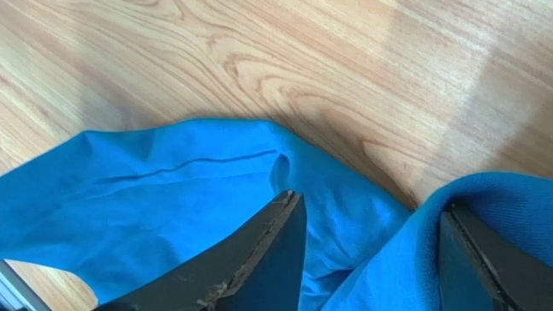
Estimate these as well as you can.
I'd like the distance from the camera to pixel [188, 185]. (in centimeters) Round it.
31 cm.

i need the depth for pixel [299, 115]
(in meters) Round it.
0.23 m.

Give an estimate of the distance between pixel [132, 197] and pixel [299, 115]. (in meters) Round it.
0.14 m.

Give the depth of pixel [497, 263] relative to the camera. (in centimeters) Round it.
9 cm.

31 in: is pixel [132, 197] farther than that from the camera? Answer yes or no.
No.

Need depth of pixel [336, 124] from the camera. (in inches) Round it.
9 in.

